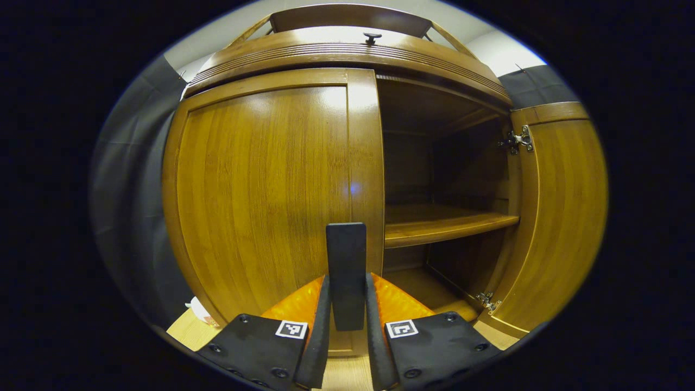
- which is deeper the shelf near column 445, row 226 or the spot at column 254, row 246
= shelf near column 445, row 226
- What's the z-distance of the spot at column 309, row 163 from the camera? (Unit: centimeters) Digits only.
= 15.3
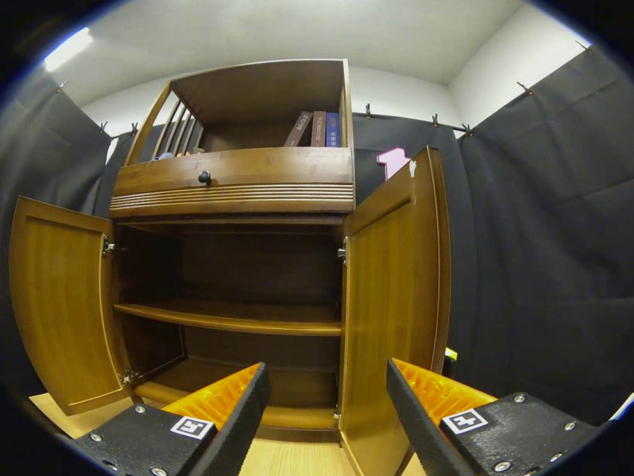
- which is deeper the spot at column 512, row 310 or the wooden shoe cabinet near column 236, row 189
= spot at column 512, row 310
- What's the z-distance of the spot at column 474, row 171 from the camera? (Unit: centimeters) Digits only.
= 103.7
